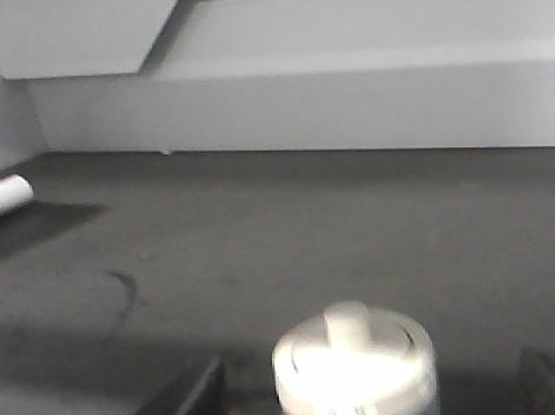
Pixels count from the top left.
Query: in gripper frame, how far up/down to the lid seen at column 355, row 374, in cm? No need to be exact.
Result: 11 cm down
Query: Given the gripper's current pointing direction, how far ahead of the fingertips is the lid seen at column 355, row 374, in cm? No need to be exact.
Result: approx. 18 cm
